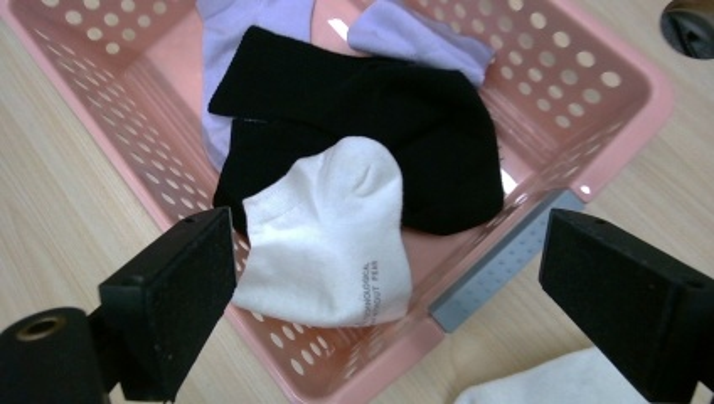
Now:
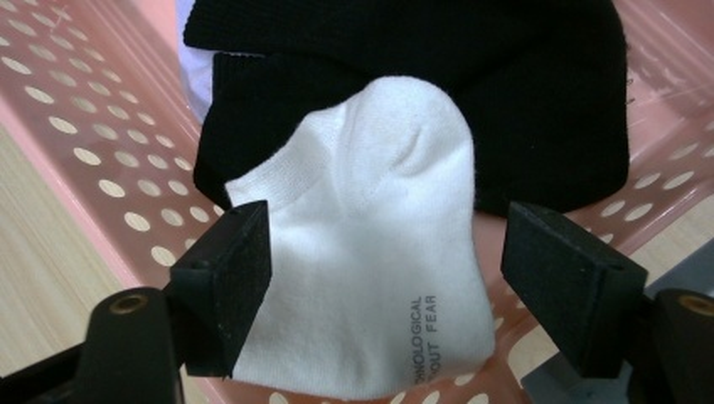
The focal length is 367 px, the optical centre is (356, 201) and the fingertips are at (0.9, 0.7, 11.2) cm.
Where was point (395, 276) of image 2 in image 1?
[354, 253]
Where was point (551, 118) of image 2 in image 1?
[454, 167]
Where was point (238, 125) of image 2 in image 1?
[249, 165]
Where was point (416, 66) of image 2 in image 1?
[369, 133]
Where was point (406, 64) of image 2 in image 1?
[363, 131]
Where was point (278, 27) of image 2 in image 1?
[279, 104]
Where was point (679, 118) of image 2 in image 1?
[530, 171]
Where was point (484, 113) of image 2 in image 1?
[412, 163]
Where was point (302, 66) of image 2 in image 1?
[294, 129]
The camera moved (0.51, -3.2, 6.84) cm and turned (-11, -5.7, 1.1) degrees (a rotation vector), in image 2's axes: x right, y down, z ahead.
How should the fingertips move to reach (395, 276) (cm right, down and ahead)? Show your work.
Same point in image 1: (354, 253)
Lens distortion: small
With the camera's turn undone = (354, 253) rotated by (11, 5.7, -1.1) degrees = (391, 182)
Shift in y = 182 - 276 = -94 px
Pixels from centre = 182 - 201 = -19 px
Depth = (focal length × move down - pixels from centre × move ahead) / shift = (367 × (-3.2) - (-19) × 6.84) / (-94) = (-1174.4 - (-129.96)) / (-94) = -1044.44 / (-94) = 11.1 cm
Right of the camera = (x - centre x) × depth / focal length = (395 - 356) × 11.1 / 367 = 1.2 cm
Down from the camera = (y - centre y) × depth / focal length = (276 - 201) × 11.1 / 367 = 2.3 cm
From the fingertips = (right, down, depth) - fingertips = (1.2, 2.3, 11.1) - (0.9, 0.7, 11.2) = (0.3, 1.6, -0.1) cm
Is that point where the fingertips would close? maybe
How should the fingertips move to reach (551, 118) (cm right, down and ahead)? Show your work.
Same point in image 1: (454, 167)
Lens distortion: small
With the camera's turn undone = (454, 167) rotated by (11, 5.7, -1.1) degrees = (498, 89)
Shift in x = 498 - 551 = -53 px
Pixels from centre = 498 - 356 = 142 px
Depth = (focal length × move right - pixels from centre × move ahead) / shift = (367 × 0.51 - 142 × 6.84) / (-53) = (187.17 - 971.28) / (-53) = -784.11 / (-53) = 14.8 cm
Right of the camera = (x - centre x) × depth / focal length = (551 - 356) × 14.8 / 367 = 7.9 cm
Down from the camera = (y - centre y) × depth / focal length = (118 - 201) × 14.8 / 367 = -3.3 cm
From the fingertips = (right, down, depth) - fingertips = (7.9, -3.3, 14.8) - (0.9, 0.7, 11.2) = (7.0, -4.0, 3.6) cm
Is that point where the fingertips would close? no
